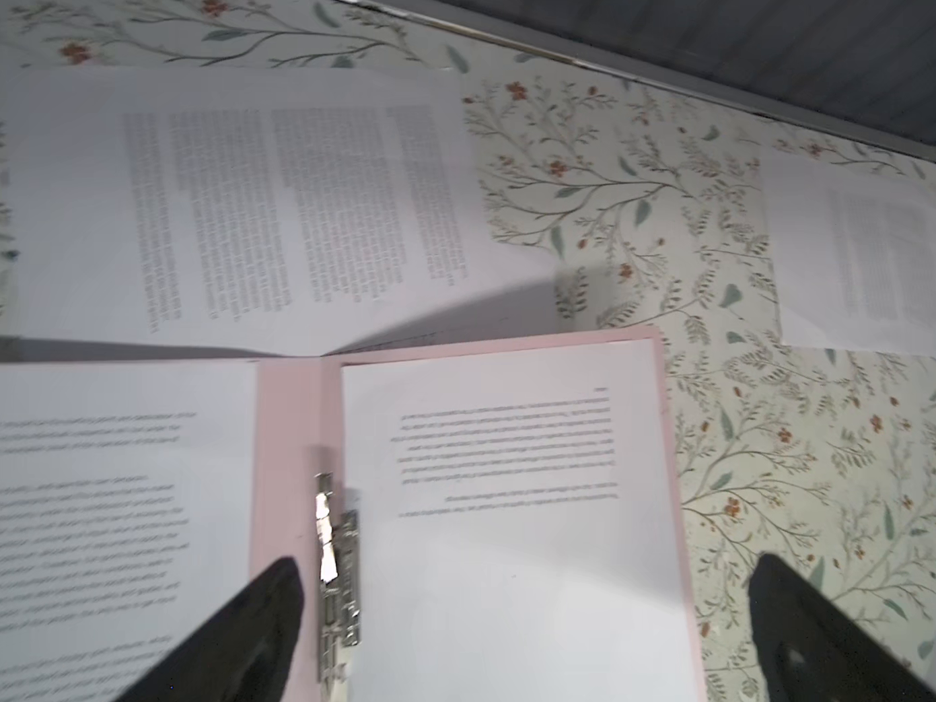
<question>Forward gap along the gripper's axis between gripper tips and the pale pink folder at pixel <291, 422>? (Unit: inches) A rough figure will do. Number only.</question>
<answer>7</answer>
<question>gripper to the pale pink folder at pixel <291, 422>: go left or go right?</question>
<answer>left</answer>
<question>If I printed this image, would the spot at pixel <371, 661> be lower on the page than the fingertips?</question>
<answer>yes</answer>
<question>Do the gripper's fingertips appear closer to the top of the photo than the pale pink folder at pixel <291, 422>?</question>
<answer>no</answer>
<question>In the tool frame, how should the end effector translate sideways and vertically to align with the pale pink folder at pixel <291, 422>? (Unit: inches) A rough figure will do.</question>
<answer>left: 6, down: 4</answer>
